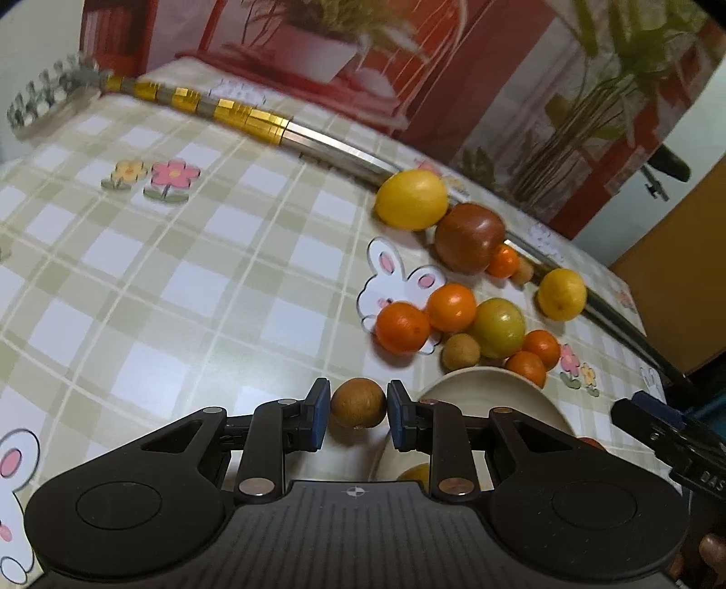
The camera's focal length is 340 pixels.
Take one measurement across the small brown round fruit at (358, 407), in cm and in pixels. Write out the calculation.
Physical span ≈ 2.3 cm
Edges: (358, 377), (358, 429)
Apparent span = 429 − 377 = 52 px
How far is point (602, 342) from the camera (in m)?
0.355
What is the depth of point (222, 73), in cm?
36.2
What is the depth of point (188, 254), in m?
0.195
